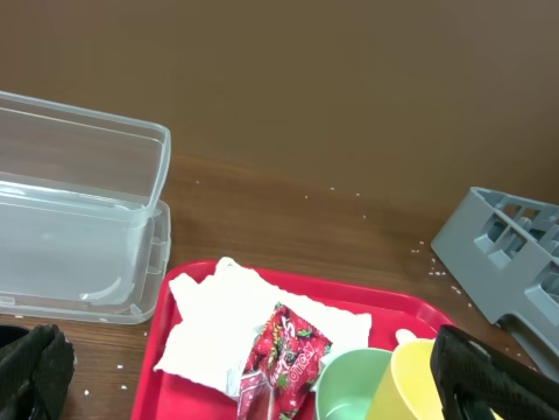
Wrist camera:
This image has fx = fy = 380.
Report the depth value at the spot at pixel (112, 228). Answer in a sentence.

The spot at pixel (112, 228) is at a depth of 14.4 inches.

Out of the spot at pixel (37, 125) and the spot at pixel (454, 60), which is closer in? Answer in a sentence.

Looking at the spot at pixel (37, 125) and the spot at pixel (454, 60), what sits nearer the lens is the spot at pixel (37, 125).

What's the z-distance of the spot at pixel (476, 211) from the camera? Answer in a sentence.

In this image, the depth of the spot at pixel (476, 211) is roughly 19.7 inches.

